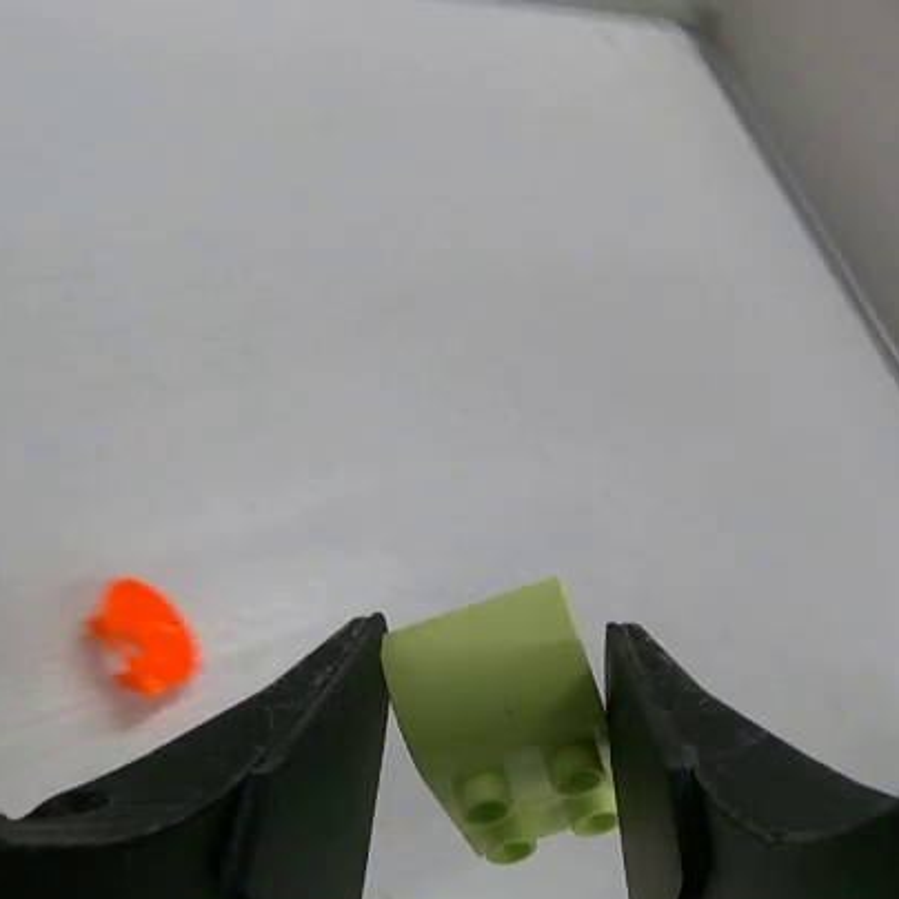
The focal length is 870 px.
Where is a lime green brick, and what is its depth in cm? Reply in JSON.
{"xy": [500, 711], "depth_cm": 14.0}
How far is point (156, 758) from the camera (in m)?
0.09
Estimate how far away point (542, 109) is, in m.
0.61
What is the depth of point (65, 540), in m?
0.35
